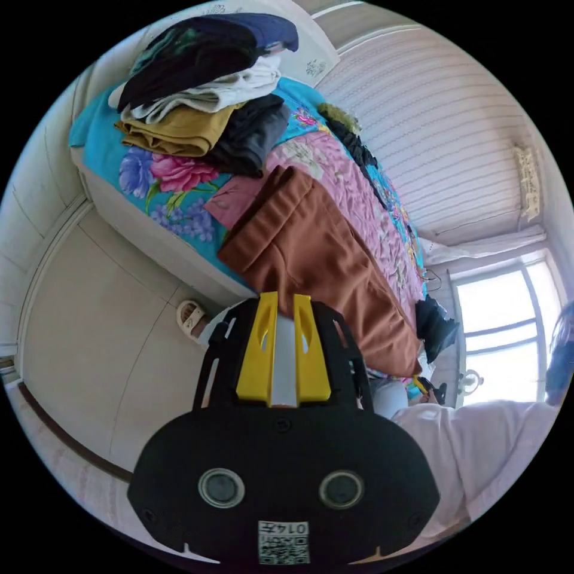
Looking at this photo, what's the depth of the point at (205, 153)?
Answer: 18.7 cm
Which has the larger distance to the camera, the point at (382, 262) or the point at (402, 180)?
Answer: the point at (402, 180)
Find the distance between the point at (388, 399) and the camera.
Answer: 50.8 cm
